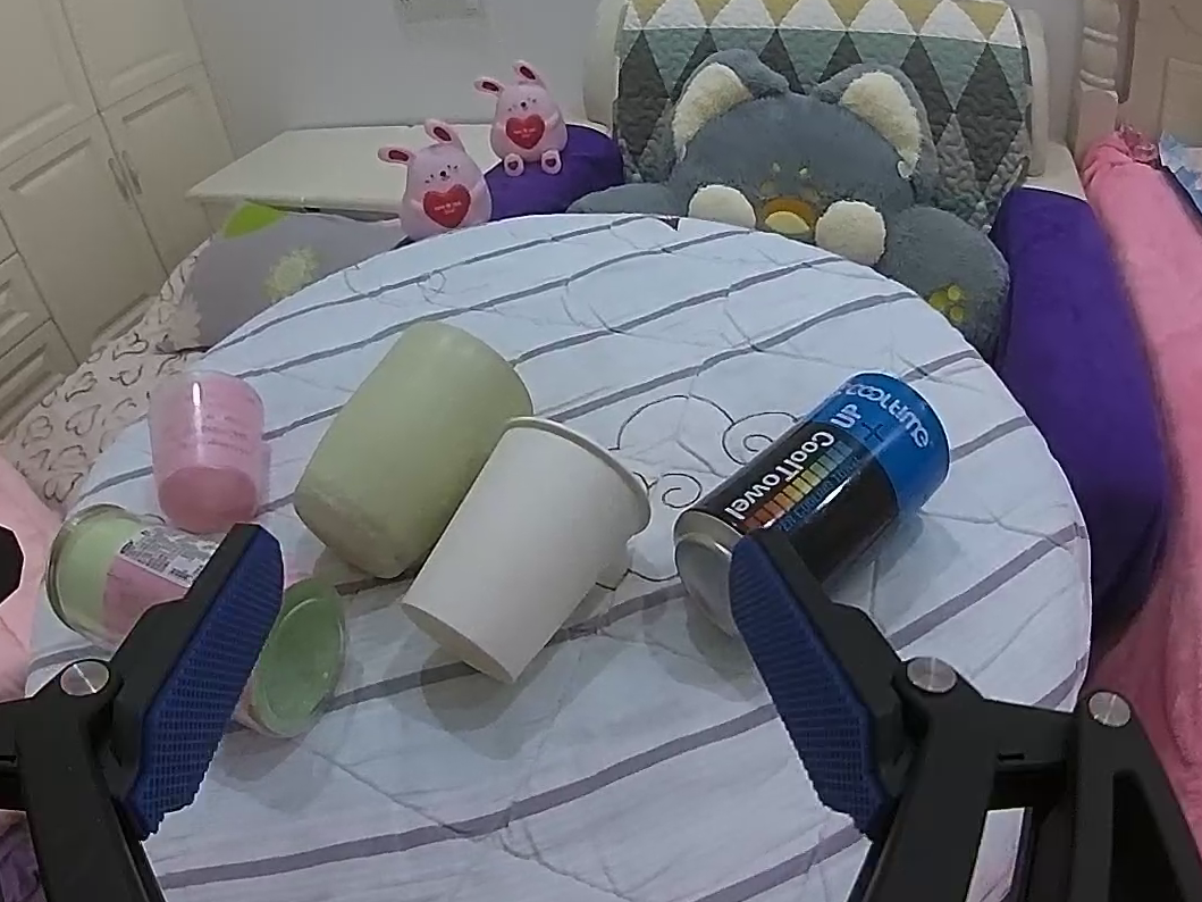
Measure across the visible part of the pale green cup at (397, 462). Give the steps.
Actual span ≈ 11.7 cm
Opposite edges: (332, 551), (485, 345)
Apparent span = sqrt((485 - 332)^2 + (551 - 345)^2) = 257 px
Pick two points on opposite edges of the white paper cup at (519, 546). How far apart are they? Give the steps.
Actual span ≈ 5.8 cm
Opposite edges: (459, 510), (589, 588)
Apparent span = sqrt((589 - 459)^2 + (588 - 510)^2) = 152 px
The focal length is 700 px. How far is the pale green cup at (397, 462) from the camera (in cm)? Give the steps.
Distance from the camera = focal length * actual span / apparent span = 700 * 11.7 / 257 = 31.9 cm
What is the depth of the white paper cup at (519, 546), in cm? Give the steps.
Distance from the camera = focal length * actual span / apparent span = 700 * 5.8 / 152 = 26.7 cm
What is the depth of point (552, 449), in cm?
26.5
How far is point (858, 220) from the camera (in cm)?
78.8
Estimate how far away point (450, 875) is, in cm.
19.2
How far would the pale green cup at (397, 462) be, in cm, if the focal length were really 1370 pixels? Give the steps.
Distance from the camera = focal length * actual span / apparent span = 1370 * 11.7 / 257 = 62.4 cm
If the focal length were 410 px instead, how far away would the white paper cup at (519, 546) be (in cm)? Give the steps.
Distance from the camera = focal length * actual span / apparent span = 410 * 5.8 / 152 = 15.6 cm
